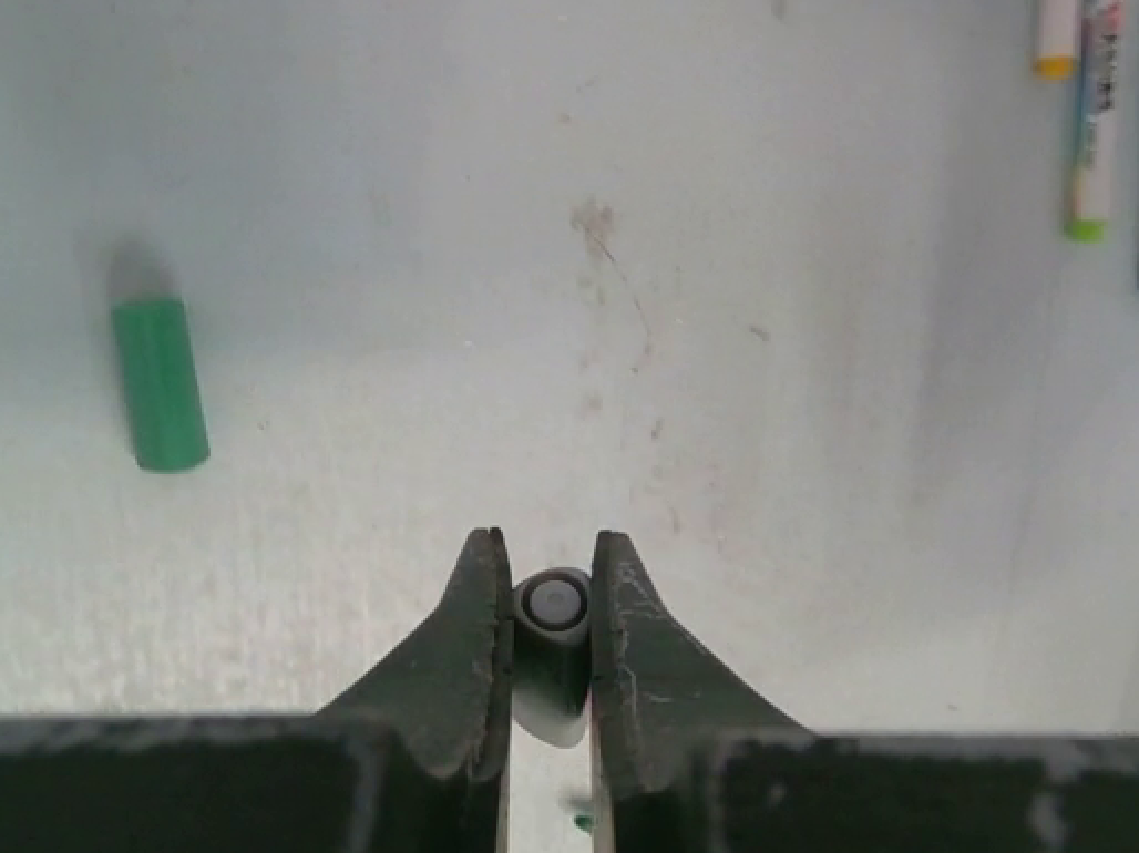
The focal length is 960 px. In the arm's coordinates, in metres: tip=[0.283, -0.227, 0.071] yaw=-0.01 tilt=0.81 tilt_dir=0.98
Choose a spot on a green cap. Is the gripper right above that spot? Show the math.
Green cap: pixel (147, 317)
Where the gripper would land: (411, 462)
Offset right in the picture ≈ -0.049 m
Offset up in the picture ≈ 0.035 m
Picture right, in the arm's axes = (cos(yaw), sin(yaw)) = (cos(-0.01), sin(-0.01)) = (1.000, -0.010)
Picture up, in the arm's axes = (-sin(yaw), cos(yaw)) = (0.010, 1.000)
Move = offset right × picture right + offset up × picture up = -0.049 × (1.000, -0.010) + 0.035 × (0.010, 1.000) = (-0.049, 0.035) m
Target = tip + move = (0.283, -0.227) + (-0.049, 0.035) = (0.234, -0.192) m
Length of the move = √((-0.049)² + 0.035²) = 0.060 m
Lined up (within 0.02 m)? 0.060 ≥ 0.02, so no
